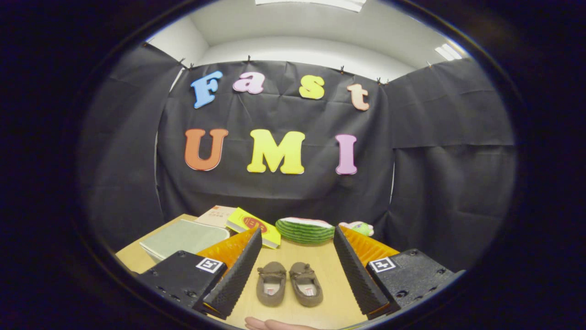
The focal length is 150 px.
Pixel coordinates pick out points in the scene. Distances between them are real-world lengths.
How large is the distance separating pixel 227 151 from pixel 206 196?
36.9 centimetres

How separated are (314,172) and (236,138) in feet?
1.95

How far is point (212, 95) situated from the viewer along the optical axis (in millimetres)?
894

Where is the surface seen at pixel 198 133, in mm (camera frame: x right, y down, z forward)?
(-705, -307, 862)

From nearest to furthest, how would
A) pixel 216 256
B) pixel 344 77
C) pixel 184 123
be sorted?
1. pixel 216 256
2. pixel 184 123
3. pixel 344 77

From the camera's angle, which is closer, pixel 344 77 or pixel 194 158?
pixel 194 158

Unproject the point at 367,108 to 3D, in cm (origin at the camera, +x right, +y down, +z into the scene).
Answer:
(57.4, -59.5, 105.2)

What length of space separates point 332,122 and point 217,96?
91.4cm

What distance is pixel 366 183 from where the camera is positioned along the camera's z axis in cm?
106.5

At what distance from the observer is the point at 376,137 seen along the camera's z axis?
1060mm

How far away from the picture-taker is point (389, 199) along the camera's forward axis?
106.0cm

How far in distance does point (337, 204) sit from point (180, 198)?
114.5 cm

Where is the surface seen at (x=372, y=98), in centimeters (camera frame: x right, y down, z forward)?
(64.5, -72.4, 105.6)

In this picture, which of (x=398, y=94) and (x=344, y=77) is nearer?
(x=398, y=94)

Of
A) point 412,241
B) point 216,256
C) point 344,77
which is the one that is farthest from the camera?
point 344,77

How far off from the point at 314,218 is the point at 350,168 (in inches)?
19.03

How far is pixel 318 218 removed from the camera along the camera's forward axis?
1.01m

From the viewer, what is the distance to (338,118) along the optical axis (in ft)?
3.36

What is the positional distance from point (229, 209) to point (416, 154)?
1288 mm

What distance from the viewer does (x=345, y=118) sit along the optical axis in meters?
1.04

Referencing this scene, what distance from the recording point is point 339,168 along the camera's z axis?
1027 mm

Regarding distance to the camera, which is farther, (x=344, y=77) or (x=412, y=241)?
(x=344, y=77)

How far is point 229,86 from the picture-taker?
91.2 centimetres
